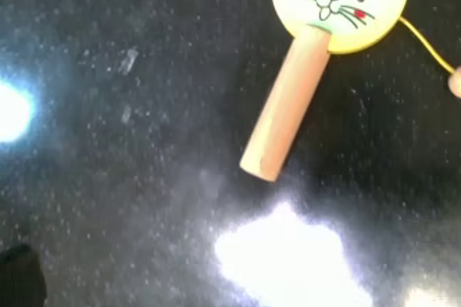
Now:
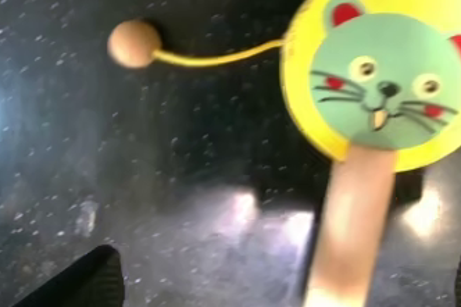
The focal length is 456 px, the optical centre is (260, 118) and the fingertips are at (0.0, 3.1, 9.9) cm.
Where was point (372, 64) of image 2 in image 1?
out of view
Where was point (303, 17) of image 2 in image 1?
out of view
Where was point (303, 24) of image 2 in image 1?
out of view
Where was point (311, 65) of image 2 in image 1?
out of view
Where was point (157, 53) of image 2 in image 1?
out of view
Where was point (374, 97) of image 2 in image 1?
out of view
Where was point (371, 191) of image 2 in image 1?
[310, 55]
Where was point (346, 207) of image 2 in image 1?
[292, 64]
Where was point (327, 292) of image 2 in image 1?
[268, 119]
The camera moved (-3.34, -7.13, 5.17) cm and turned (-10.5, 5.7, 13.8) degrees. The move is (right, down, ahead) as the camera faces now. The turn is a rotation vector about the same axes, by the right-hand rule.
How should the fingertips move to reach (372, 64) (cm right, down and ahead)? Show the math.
Match in image 1: out of view, so can't triangulate
Depth: about 10.1 cm
Right of the camera = (x - centre x) * depth / focal length = (372 - 260) * 10.1 / 456 = 2.5 cm
Down from the camera = (y - centre y) * depth / focal length = (64 - 118) * 10.1 / 456 = -1.2 cm
From the fingertips = (right, down, depth) - fingertips = (2.5, -1.2, 10.1) - (0.0, 3.1, 9.9) = (2.5, -4.3, 0.2) cm
Would closing now pinch that exact spot? no
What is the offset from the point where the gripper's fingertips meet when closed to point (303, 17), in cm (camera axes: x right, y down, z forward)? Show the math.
Match in image 1: out of view, so can't triangulate
Depth: about 10.1 cm
Right of the camera = (x - centre x) * depth / focal length = (303 - 260) * 10.1 / 456 = 1.0 cm
Down from the camera = (y - centre y) * depth / focal length = (17 - 118) * 10.1 / 456 = -2.2 cm
From the fingertips = (right, down, depth) - fingertips = (1.0, -2.2, 10.1) - (0.0, 3.1, 9.9) = (1.0, -5.3, 0.2) cm
Would closing now pinch that exact spot? no
